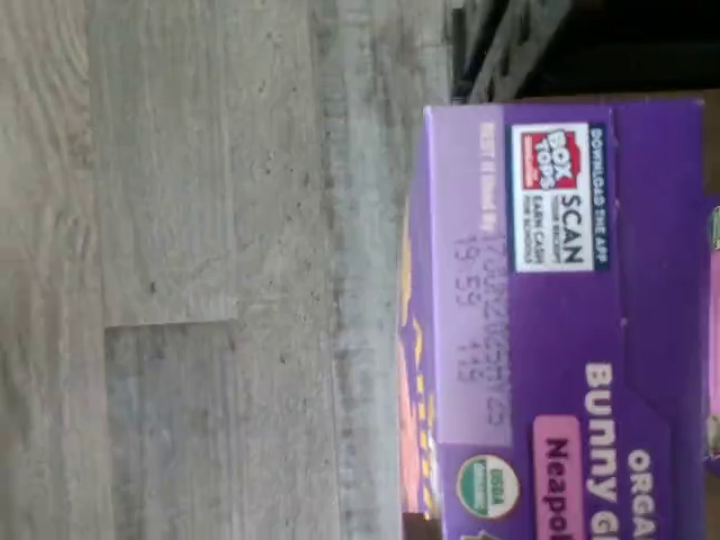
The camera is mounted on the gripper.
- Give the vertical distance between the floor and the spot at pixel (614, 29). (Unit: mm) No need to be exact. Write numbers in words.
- One hundred forty-one millimetres
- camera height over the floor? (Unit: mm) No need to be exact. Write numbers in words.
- Four hundred thirty-two millimetres
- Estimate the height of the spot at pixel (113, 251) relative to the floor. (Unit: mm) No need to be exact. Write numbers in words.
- Zero millimetres
